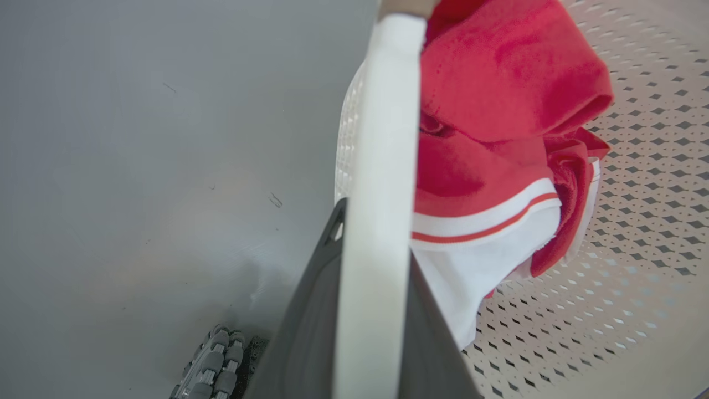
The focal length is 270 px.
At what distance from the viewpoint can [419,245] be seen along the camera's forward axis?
114 mm

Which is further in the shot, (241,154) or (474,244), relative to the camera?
(241,154)

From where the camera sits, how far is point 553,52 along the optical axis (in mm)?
106

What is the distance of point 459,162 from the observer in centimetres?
10.9

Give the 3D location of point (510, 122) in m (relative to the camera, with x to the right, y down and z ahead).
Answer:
(0.066, -0.029, 0.113)

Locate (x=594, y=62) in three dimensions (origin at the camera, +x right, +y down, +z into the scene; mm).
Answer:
(101, -54, 109)

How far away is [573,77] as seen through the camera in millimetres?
108

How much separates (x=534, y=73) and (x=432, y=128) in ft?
0.150

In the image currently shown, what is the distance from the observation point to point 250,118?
27.9 cm

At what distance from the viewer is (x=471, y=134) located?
4.39 inches

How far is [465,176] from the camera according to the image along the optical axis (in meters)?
0.109

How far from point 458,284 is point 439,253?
1.8 cm

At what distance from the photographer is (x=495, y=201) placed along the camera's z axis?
0.109 meters

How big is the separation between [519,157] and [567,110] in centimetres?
2.6

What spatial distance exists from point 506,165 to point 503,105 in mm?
25

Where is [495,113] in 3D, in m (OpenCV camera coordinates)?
(0.058, -0.031, 0.110)

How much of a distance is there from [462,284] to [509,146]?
0.214ft

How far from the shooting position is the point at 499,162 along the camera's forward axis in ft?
0.374

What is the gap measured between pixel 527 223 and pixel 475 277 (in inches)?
1.35
